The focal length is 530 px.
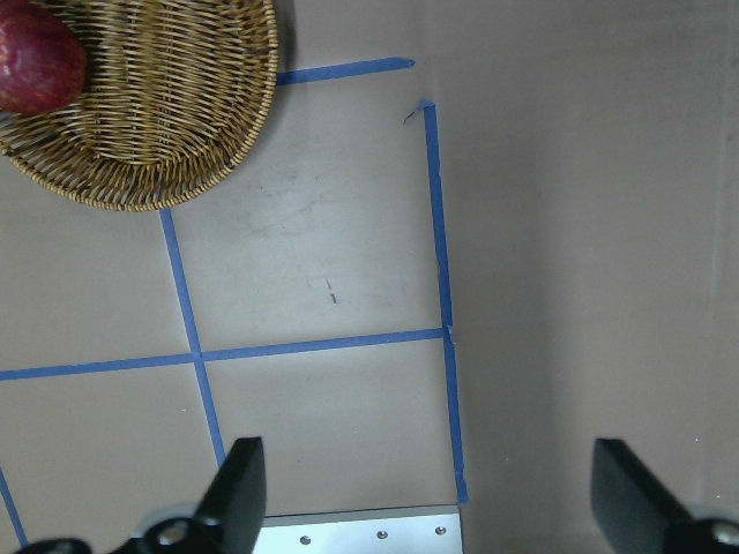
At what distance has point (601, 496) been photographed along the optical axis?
0.139m

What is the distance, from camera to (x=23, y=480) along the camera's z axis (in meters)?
0.550

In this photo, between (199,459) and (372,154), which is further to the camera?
(199,459)

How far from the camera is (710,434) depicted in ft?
1.691

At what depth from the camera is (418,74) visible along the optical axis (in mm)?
433

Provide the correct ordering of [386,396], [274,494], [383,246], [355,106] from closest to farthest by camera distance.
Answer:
[355,106] → [383,246] → [386,396] → [274,494]

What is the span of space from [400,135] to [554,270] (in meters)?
0.181

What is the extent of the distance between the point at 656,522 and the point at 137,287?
46.9 cm

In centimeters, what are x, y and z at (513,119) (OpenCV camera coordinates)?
(11.4, -12.9, 44.0)

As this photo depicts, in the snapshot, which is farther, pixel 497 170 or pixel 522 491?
pixel 522 491

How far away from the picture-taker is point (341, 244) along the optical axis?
473 mm

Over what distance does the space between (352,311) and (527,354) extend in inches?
6.58

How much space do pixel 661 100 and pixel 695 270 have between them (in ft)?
0.497

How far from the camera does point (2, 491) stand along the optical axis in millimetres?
553

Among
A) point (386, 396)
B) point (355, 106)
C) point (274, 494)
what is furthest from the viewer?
point (274, 494)

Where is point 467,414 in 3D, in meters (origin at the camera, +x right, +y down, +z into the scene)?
(0.089, 0.134, 0.516)

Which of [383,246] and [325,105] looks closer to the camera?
[325,105]

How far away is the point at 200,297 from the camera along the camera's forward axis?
48.9 centimetres

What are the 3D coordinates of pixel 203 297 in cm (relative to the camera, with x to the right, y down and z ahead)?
(-15.7, 1.9, 48.9)

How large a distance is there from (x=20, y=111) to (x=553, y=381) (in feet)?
1.639

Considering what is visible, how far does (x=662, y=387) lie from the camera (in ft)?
1.650

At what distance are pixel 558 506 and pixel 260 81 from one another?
1.607ft

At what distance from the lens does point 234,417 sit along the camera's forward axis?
0.523 meters
